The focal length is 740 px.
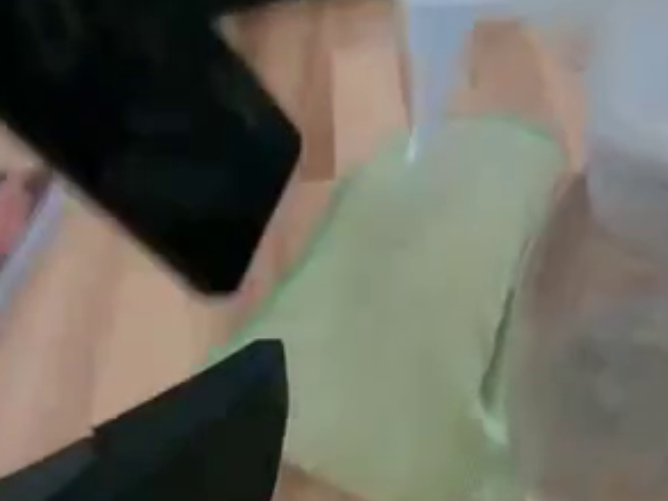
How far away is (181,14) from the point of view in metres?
0.227

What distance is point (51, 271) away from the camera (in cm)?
49.1

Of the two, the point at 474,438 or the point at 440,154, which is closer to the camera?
the point at 474,438

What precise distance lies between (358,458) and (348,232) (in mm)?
134

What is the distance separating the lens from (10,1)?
198 millimetres

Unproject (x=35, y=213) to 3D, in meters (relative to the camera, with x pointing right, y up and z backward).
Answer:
(-0.191, 0.024, -0.519)

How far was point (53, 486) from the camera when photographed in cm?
6.9

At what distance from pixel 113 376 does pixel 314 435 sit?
0.129m

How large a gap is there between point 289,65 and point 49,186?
18.4 cm

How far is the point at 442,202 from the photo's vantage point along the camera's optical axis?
0.402 meters

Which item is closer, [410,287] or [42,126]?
[42,126]

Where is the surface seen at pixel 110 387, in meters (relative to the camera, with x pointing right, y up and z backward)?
(-0.113, -0.072, -0.407)

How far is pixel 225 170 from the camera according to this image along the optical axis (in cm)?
24.1

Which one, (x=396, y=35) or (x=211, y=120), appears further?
(x=396, y=35)

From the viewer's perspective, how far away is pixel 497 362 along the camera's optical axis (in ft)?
1.084

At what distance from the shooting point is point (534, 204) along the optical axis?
378 millimetres

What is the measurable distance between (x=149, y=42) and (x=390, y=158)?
0.238m

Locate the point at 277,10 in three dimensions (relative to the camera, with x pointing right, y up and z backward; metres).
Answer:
(-0.042, 0.193, -0.609)

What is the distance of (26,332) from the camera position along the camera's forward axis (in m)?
0.460

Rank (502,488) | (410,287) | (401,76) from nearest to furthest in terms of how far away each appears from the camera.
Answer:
1. (502,488)
2. (410,287)
3. (401,76)

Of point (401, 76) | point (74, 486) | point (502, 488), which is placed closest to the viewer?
point (74, 486)

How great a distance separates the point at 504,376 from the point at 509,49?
24.6 cm

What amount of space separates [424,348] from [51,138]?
197 mm
